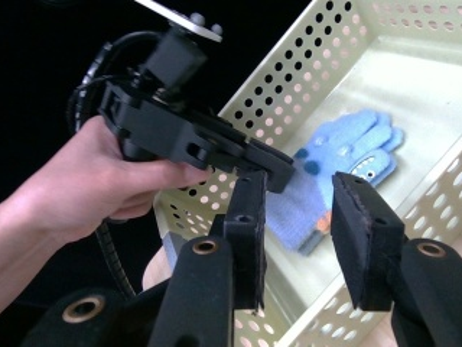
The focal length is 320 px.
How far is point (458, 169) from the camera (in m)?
0.153
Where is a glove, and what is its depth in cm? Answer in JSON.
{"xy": [352, 142], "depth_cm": 26.4}
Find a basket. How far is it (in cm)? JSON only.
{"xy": [461, 64], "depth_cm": 25.4}
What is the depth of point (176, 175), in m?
0.216
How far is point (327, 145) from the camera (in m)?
0.275
